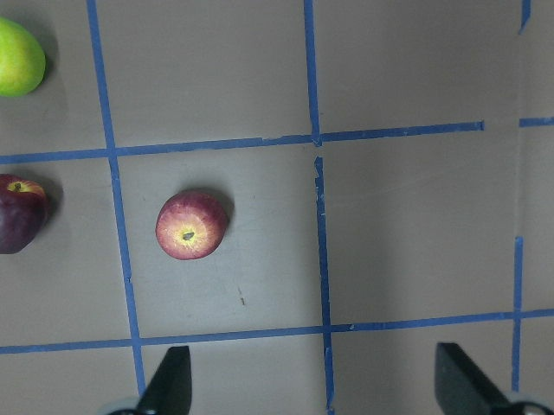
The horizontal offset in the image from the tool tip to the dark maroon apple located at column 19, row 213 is 288 millimeters to the left.
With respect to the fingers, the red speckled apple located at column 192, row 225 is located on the left.
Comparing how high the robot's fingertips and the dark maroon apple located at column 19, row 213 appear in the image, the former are lower.
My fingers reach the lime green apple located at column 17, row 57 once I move 278 millimeters to the left, 182 millimeters up and 262 millimeters forward.
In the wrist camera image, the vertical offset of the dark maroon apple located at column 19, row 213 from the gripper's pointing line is 22 millimeters up.
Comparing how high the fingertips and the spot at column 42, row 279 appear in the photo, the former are lower.
